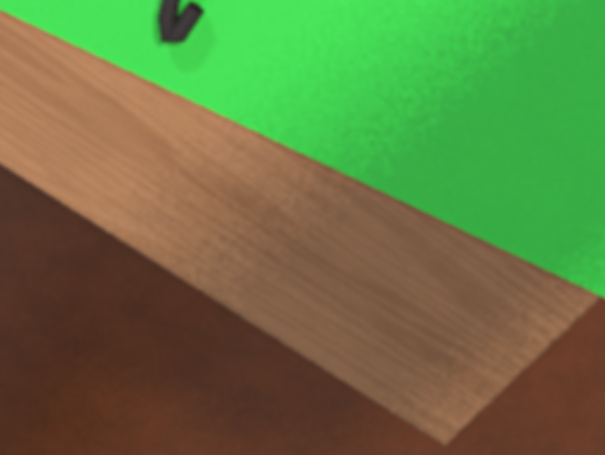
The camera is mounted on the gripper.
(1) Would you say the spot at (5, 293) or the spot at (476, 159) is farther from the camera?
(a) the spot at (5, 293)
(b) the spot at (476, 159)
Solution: (a)
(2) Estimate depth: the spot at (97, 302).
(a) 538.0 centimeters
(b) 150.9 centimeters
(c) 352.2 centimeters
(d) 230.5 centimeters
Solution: (b)
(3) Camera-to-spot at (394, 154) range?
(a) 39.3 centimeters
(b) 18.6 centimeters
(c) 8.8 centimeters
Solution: (a)
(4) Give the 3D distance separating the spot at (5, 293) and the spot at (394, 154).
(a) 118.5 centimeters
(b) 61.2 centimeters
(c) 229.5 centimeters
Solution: (a)
